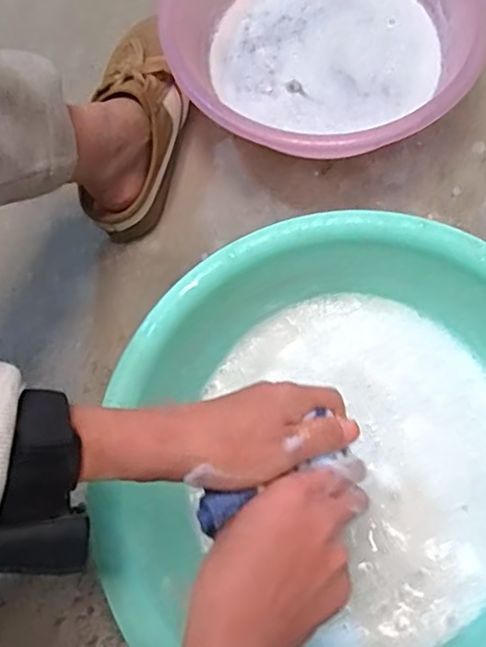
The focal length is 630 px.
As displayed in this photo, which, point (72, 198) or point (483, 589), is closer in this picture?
point (483, 589)

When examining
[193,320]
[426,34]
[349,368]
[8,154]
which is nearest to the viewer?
[8,154]

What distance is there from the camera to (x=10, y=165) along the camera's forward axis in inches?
17.44

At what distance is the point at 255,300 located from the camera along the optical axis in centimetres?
52.5

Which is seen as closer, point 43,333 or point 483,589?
point 483,589

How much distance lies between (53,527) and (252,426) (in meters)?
0.110

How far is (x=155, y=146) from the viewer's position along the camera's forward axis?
589 millimetres

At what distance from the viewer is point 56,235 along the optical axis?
0.646 meters

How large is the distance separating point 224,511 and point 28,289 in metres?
0.377

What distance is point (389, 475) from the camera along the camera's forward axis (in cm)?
52.4

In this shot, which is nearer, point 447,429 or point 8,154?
point 8,154

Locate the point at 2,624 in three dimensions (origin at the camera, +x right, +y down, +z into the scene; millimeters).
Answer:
(-197, 248, 564)

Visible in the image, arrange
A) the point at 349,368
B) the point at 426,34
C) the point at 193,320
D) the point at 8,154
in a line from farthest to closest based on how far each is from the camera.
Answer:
1. the point at 426,34
2. the point at 349,368
3. the point at 193,320
4. the point at 8,154

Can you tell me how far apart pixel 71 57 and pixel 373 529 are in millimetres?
597

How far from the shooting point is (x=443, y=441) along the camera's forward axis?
0.529m

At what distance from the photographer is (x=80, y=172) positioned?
1.784 ft

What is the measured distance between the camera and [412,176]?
0.618 meters

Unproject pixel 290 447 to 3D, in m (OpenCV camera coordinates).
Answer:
(0.027, 0.068, 0.351)

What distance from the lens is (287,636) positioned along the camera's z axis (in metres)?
0.319

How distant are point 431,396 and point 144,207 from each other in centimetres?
31.8

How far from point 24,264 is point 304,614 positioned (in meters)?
0.456

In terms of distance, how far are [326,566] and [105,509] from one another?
0.171 metres

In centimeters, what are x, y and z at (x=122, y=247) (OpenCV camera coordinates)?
(-12.1, -7.8, 63.9)
